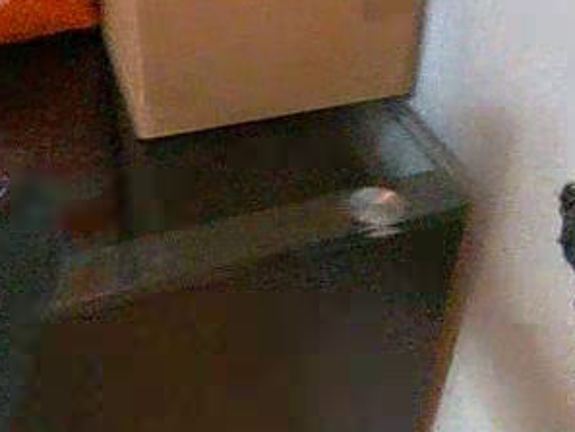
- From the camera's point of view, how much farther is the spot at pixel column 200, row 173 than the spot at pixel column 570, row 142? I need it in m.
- approx. 0.069 m
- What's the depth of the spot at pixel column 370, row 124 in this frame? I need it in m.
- approx. 0.461 m
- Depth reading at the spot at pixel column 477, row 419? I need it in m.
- approx. 0.525 m
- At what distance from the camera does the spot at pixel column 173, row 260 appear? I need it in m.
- approx. 0.383 m
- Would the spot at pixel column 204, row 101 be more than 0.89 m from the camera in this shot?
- no
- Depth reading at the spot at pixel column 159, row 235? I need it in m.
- approx. 0.394 m
